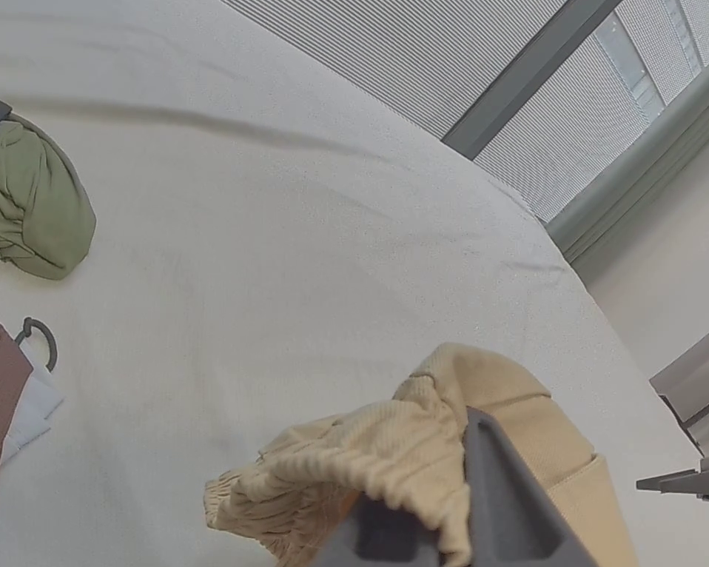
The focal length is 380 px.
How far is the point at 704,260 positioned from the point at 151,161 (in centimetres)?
219.7

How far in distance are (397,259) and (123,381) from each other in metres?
0.397

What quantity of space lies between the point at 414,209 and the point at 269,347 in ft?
1.547

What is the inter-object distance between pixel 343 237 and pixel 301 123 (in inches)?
10.79

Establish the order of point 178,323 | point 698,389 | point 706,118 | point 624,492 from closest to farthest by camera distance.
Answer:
point 178,323, point 624,492, point 706,118, point 698,389

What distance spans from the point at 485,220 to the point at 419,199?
0.283m

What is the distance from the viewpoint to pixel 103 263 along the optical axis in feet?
0.952

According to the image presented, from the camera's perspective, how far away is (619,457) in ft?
1.791

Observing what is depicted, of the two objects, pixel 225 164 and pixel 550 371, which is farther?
pixel 550 371

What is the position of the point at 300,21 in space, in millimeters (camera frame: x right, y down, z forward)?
(-204, -796, 1033)

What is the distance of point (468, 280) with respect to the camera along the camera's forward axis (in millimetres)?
663

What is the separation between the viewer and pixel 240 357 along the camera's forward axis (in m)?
0.321

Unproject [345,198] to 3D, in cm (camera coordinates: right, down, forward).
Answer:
(-1.5, -13.0, 59.1)

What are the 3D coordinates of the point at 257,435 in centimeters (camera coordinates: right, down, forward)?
(-7.4, 11.4, 28.7)

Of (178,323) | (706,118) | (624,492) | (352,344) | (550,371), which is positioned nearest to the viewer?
(178,323)

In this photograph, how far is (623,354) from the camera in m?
0.949

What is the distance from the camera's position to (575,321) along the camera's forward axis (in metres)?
0.874

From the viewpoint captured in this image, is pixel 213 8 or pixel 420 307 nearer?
pixel 420 307

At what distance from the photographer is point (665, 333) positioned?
1.543 metres

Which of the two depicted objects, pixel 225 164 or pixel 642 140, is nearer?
pixel 225 164

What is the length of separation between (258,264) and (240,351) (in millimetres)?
104

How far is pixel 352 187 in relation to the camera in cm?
62.8

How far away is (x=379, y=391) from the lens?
1.259 feet
